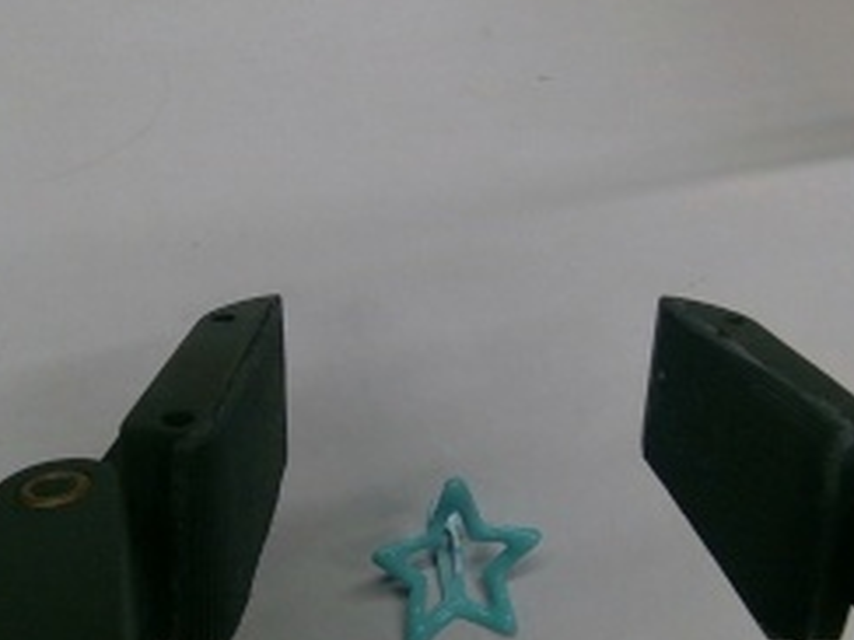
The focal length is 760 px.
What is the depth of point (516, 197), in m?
0.175
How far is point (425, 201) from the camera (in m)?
0.170
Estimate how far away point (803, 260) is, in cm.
18.4
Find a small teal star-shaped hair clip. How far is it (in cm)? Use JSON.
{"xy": [456, 522], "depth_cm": 14.1}
